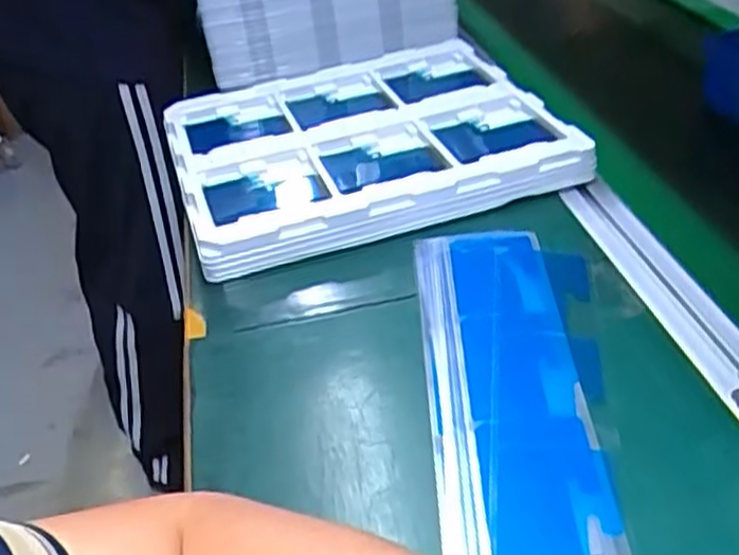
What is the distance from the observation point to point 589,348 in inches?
18.62

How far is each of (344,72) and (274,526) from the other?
0.526 metres

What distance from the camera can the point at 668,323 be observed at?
487 mm

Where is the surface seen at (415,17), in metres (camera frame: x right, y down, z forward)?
(0.047, -0.263, 0.798)

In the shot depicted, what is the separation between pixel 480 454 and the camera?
0.422m

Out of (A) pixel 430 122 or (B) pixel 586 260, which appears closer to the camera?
(B) pixel 586 260

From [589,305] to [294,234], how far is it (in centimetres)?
21.4

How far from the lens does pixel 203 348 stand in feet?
1.704

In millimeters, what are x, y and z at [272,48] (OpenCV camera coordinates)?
(-97, -229, 788)

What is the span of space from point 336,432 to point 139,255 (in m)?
0.840

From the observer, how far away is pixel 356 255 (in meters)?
0.587

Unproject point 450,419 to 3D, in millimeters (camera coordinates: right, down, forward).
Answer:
(45, 79, 439)

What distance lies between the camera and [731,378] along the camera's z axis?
447 millimetres

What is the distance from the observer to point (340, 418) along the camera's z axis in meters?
0.452

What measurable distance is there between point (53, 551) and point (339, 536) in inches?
3.99

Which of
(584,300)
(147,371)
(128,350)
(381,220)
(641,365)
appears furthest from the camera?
(147,371)

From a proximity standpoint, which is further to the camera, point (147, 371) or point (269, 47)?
point (147, 371)

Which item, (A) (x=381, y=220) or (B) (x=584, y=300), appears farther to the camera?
(A) (x=381, y=220)

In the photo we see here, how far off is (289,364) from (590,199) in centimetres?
27.1

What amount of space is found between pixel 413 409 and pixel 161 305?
2.885ft

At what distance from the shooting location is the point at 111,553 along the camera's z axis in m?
0.294

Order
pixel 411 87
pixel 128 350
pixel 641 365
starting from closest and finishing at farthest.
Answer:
1. pixel 641 365
2. pixel 411 87
3. pixel 128 350

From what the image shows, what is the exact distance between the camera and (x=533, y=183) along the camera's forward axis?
1.960 ft
